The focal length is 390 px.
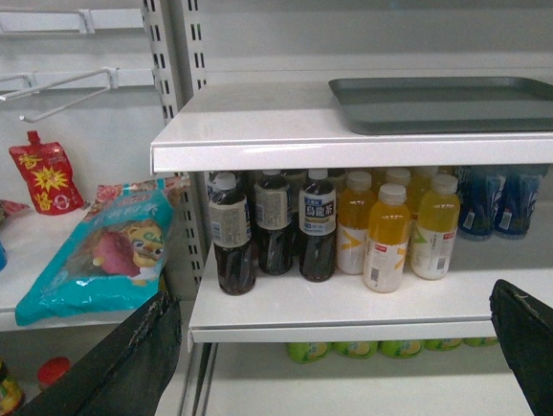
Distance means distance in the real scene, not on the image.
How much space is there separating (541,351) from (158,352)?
0.278 feet

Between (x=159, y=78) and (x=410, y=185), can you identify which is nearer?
(x=410, y=185)

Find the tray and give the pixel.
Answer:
(464, 104)

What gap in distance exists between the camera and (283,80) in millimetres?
772

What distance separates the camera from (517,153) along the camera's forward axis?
17.94 inches

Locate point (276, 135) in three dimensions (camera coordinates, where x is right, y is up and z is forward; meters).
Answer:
(-0.001, 0.092, 0.491)

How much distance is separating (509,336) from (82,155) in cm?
91.0

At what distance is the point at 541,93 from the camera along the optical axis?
611 millimetres

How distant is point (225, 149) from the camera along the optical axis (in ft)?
1.538

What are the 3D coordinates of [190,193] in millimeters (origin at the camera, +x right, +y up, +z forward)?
(-200, 35, 908)

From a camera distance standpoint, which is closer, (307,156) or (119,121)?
(307,156)

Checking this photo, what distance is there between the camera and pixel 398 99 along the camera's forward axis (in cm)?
60.5

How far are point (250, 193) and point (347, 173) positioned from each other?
17.7 cm

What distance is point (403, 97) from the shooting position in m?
0.610

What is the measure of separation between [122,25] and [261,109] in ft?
1.101

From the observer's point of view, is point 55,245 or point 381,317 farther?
point 55,245

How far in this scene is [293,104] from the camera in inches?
24.15

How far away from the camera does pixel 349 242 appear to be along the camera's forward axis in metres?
0.675
